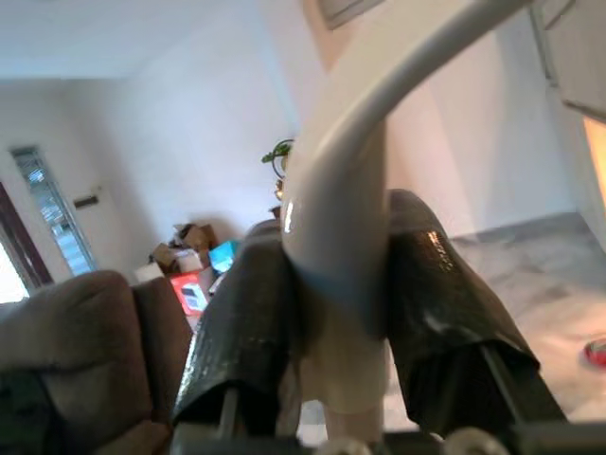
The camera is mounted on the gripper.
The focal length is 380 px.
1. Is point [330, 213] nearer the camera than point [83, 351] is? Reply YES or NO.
YES
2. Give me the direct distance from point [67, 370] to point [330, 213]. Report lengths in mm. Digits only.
1086
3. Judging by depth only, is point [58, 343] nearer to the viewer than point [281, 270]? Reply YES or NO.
NO
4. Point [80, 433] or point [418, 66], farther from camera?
point [80, 433]
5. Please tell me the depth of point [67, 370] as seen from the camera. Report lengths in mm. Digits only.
919
